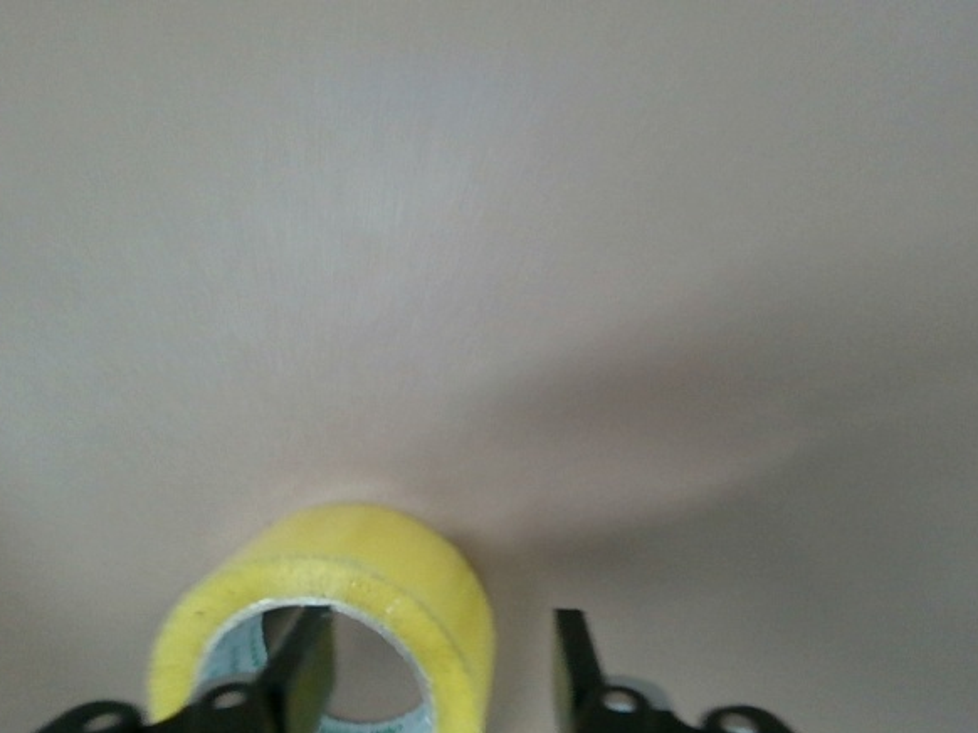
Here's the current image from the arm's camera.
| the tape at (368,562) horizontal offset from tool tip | left 2.5 cm |
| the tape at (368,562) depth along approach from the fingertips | 3.0 cm |
